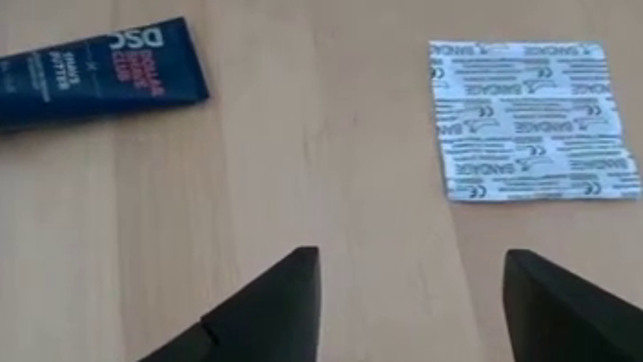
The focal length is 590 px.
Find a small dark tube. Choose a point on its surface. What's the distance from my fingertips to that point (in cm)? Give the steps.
Where the fingertips would meet: pixel (420, 275), depth ≈ 10.9 cm
Small dark tube: pixel (71, 73), depth ≈ 24.6 cm
Ahead = object depth - fingertip depth = 24.6 - 10.9 = 13.7 cm
Right of the fingertips ≈ -13.2 cm
Down from the fingertips ≈ -6.1 cm
Total distance = sqrt(ahead^2 + right^2 + down^2) = sqrt(13.7^2 + (-13.2)^2 + (-6.1)^2) = 20.0 cm
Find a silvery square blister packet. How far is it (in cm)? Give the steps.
Position in the image: (534, 119)
Edge pixels: (433, 122), (619, 117)
Size in the image = sqrt((619 - 433)^2 + (122 - 117)^2) = 186 px
Real size ≈ 9.1 cm
Depth = focal length * real size / size in the image = 590 * 9.1 / 186 = 28.9 cm
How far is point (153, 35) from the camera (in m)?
0.27
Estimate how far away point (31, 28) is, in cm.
27.6
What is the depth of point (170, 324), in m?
0.23
